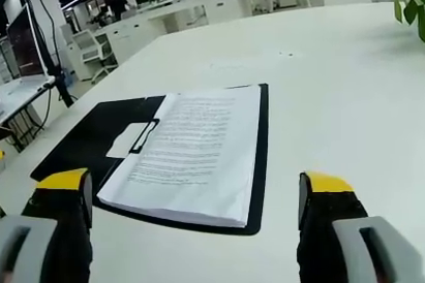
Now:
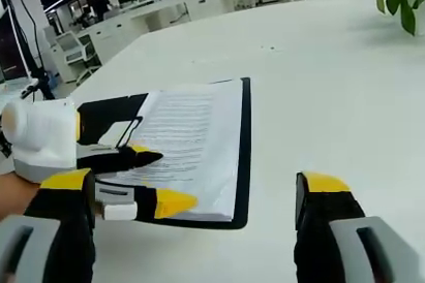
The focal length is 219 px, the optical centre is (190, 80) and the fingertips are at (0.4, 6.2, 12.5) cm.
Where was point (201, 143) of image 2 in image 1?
[217, 147]
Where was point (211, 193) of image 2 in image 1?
[226, 198]
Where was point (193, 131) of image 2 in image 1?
[210, 135]
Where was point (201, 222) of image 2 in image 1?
[214, 227]
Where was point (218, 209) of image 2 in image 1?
[232, 214]
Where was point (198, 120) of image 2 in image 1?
[214, 124]
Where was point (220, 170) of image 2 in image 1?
[236, 176]
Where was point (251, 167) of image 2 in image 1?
[267, 174]
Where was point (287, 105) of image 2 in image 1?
[304, 113]
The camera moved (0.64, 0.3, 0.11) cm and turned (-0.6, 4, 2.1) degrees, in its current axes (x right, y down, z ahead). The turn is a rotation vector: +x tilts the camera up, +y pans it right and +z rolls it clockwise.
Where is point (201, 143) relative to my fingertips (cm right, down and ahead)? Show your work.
Same point in image 1: (217, 147)
Lens distortion: small
With the camera's turn undone = (217, 147) rotated by (0.6, -4, -2.1) degrees = (204, 143)
Parallax in x = 204 - 201 = 3 px, too small to triangulate
Depth by eye: about 31.3 cm
Right of the camera: about 1.6 cm
Down from the camera: about 9.2 cm
From the fingertips = (right, down, depth) - fingertips = (1.6, 9.2, 31.3) - (0.4, 6.2, 12.5) = (1.2, 3.0, 18.8) cm
Would closing now pinch that exact spot? no
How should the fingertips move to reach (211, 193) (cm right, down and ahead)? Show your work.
Same point in image 1: (226, 198)
Lens distortion: too large to triangulate
Depth by eye: about 22.6 cm
Right of the camera: about 2.5 cm
Down from the camera: about 13.0 cm
From the fingertips = (right, down, depth) - fingertips = (2.5, 13.0, 22.6) - (0.4, 6.2, 12.5) = (2.1, 6.8, 10.1) cm
Would closing now pinch that exact spot? no
